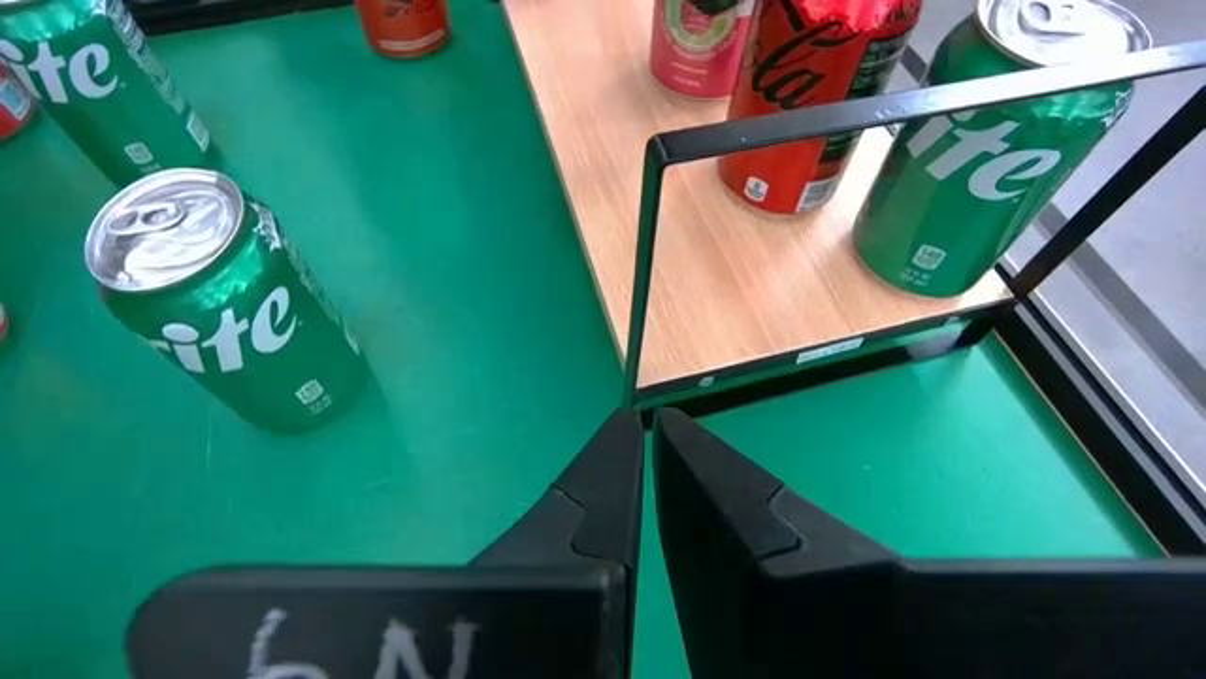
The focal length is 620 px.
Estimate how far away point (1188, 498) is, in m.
0.28
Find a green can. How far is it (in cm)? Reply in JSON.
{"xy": [211, 291], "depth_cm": 21.2}
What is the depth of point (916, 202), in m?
0.25
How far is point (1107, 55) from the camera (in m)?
0.19
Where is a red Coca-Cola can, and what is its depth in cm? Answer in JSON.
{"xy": [826, 44], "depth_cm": 23.0}
